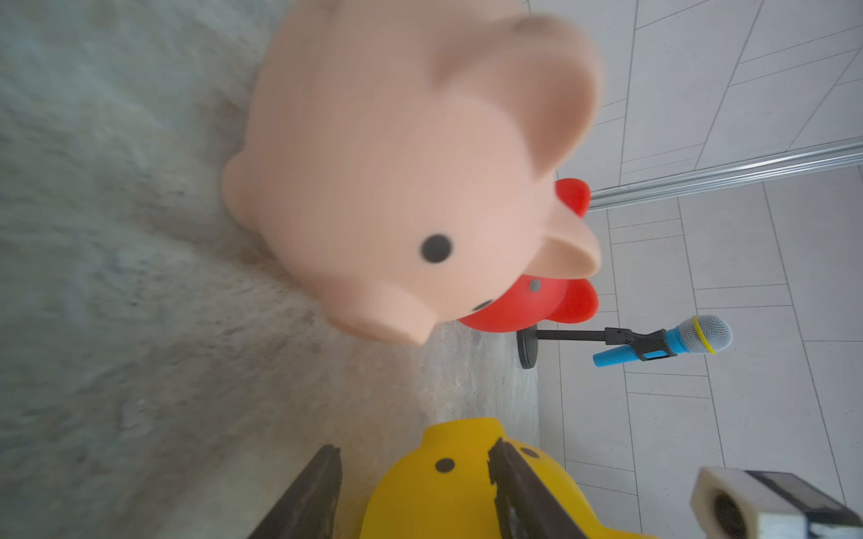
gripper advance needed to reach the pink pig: 11 mm
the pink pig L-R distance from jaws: right 1 mm
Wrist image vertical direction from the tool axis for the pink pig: up
